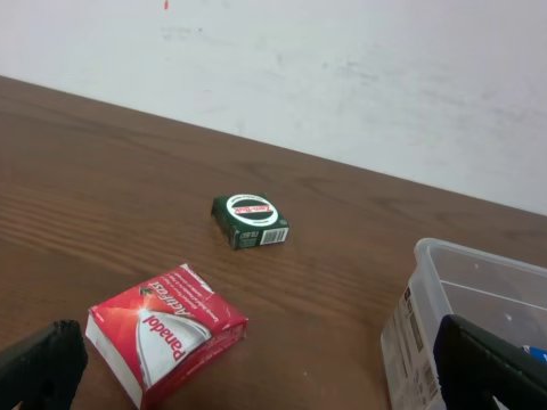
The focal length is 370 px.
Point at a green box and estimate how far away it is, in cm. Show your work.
Location: (252, 222)
Opposite edges: (218, 224), (281, 216)
Apparent size = sqrt((281 - 218)**2 + (224 - 216)**2) = 64 px
True size ~ 6.7 cm
Distance = focal length * true size / apparent size = 370 * 6.7 / 64 = 38.7 cm
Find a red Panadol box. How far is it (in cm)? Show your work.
Location: (165, 325)
Opposite edges: (110, 365), (213, 291)
Apparent size = sqrt((213 - 110)**2 + (365 - 291)**2) = 127 px
True size ~ 8.2 cm
Distance = focal length * true size / apparent size = 370 * 8.2 / 127 = 23.9 cm
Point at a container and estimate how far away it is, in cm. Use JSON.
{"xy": [543, 308], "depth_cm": 29.5}
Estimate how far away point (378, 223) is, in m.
0.48
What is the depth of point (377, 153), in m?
0.60
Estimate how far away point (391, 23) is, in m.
0.50
